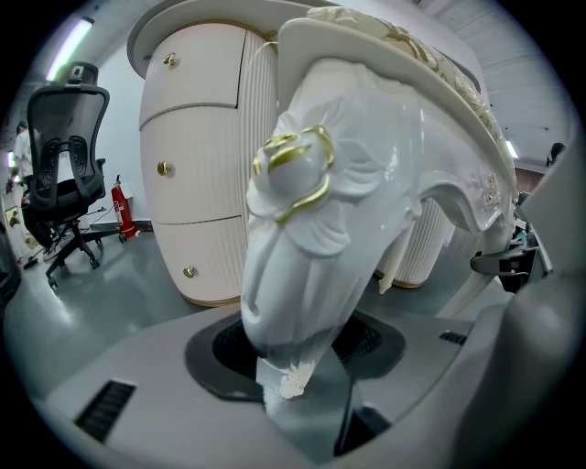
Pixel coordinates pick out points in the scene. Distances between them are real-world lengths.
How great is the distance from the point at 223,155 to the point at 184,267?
0.898 ft

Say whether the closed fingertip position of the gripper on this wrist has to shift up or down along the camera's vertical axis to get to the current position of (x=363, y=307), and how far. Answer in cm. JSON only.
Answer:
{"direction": "down", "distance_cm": 17.4}

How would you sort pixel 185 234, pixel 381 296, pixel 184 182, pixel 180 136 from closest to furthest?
pixel 180 136 → pixel 184 182 → pixel 185 234 → pixel 381 296

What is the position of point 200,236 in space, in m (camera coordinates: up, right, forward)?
(-0.008, -0.195, 0.257)

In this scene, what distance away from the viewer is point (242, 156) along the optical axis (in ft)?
0.607

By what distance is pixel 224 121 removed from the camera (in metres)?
0.146

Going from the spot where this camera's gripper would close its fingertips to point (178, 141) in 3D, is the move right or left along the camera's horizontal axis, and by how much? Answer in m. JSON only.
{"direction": "left", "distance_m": 0.193}

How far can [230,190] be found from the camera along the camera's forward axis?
8.44 inches

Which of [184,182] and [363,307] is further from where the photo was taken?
[363,307]

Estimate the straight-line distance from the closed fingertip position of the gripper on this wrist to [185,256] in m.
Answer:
0.299

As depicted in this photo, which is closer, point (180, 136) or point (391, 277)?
point (180, 136)

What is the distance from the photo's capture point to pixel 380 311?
1.132 feet

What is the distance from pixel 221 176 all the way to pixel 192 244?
16.5cm

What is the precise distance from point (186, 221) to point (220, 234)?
74mm

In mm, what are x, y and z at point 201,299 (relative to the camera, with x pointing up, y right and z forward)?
(-189, -259, 326)

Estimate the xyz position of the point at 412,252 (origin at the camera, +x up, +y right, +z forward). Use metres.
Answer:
(-0.062, 0.379, 0.360)

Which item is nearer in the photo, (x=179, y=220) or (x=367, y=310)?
(x=179, y=220)

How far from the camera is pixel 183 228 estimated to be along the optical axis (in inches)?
9.48

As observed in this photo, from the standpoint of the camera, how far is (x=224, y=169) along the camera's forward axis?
0.191 meters

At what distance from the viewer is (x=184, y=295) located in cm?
33.3

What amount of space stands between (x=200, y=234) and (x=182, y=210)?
6.1 cm

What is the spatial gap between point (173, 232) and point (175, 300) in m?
0.275

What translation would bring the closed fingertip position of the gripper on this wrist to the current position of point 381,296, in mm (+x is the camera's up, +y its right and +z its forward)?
(-162, 290, 290)

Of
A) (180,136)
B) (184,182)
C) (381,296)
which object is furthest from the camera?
(381,296)

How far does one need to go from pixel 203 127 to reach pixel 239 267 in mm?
285

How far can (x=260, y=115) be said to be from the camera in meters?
0.176

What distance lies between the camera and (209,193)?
0.212 metres
